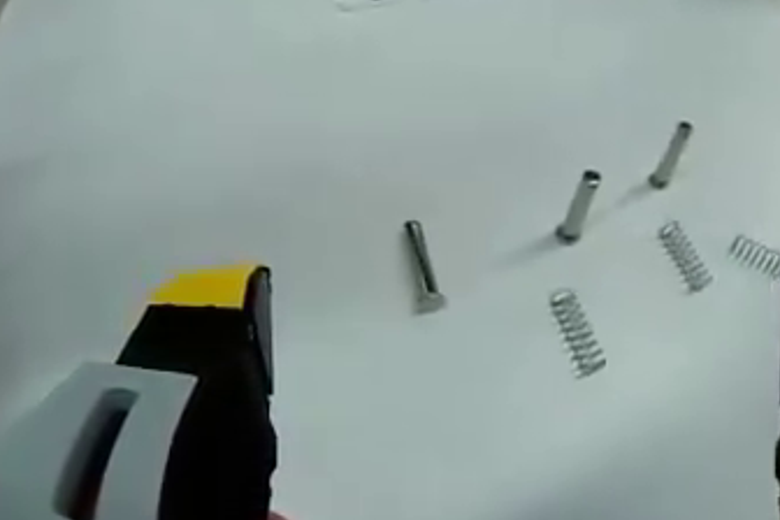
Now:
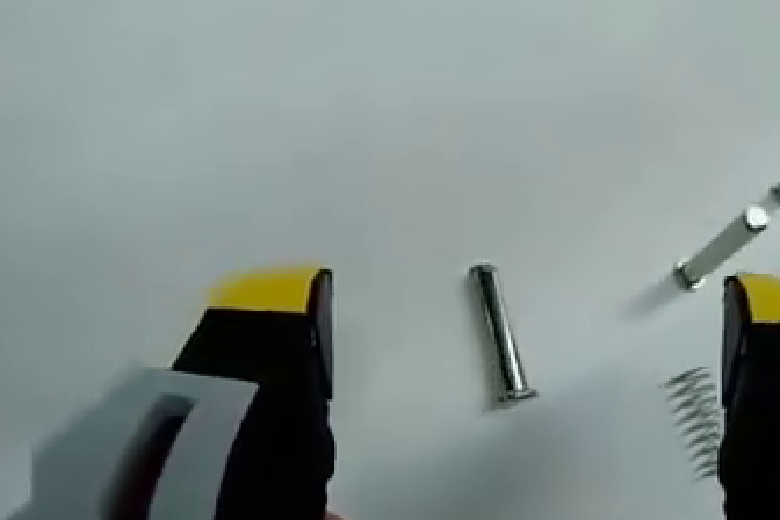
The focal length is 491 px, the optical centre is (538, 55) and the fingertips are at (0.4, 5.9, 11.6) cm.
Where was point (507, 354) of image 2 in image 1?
[429, 274]
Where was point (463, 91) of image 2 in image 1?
[407, 120]
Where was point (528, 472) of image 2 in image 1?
[440, 350]
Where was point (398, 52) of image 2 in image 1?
[361, 97]
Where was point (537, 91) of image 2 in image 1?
[463, 117]
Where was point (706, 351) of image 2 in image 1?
[582, 284]
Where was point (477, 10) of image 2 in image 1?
[421, 66]
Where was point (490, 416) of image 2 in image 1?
[415, 318]
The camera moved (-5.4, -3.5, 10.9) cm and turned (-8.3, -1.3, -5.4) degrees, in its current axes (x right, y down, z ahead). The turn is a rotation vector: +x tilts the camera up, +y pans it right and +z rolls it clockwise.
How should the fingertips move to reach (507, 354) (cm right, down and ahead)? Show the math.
Match in image 1: (429, 274)
Lens distortion: too large to triangulate
Depth by eye ~ 16.4 cm
Right of the camera ~ -1.2 cm
Down from the camera ~ 11.5 cm
Offset = (right, down, depth) - fingertips = (-1.2, 11.5, 16.4) - (0.4, 5.9, 11.6) = (-1.6, 5.6, 4.8) cm
Between the fingers? no
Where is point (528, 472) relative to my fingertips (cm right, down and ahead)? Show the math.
Match in image 1: (440, 350)
Lens distortion: too large to triangulate
Depth by eye ~ 13.3 cm
Right of the camera ~ -0.4 cm
Down from the camera ~ 15.4 cm
Offset = (right, down, depth) - fingertips = (-0.4, 15.4, 13.3) - (0.4, 5.9, 11.6) = (-0.8, 9.5, 1.7) cm
Between the fingers? no
